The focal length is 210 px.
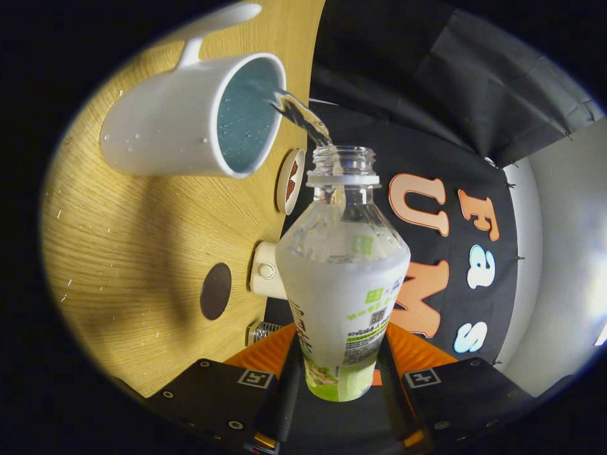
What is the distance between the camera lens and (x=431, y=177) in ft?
2.630

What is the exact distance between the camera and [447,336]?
0.569 metres

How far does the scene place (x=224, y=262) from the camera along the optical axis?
28.4 centimetres

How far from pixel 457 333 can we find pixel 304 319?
0.917 m

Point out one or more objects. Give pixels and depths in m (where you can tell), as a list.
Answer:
- wooden table (121, 240)
- small round dish (289, 181)
- clear stream (301, 117)
- white cup (184, 119)
- bottle (343, 277): 0.067 m
- dark round disc (216, 292): 0.261 m

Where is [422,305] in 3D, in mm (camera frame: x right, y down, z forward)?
(411, 322, 601)

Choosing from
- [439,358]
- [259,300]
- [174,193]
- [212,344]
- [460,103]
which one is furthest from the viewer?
[460,103]

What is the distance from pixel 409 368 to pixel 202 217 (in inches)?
9.24

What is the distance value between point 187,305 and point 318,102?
1.108 m

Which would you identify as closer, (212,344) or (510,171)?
(212,344)

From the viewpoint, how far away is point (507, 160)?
2.846 feet

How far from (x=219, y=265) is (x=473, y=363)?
0.952 ft

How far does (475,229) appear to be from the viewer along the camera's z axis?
0.737m

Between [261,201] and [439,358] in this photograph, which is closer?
[439,358]

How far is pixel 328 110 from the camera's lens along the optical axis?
34.56 inches

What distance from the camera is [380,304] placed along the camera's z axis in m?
0.074

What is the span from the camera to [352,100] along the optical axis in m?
0.811

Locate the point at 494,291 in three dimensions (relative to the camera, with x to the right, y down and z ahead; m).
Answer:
(0.920, 0.364, 0.647)
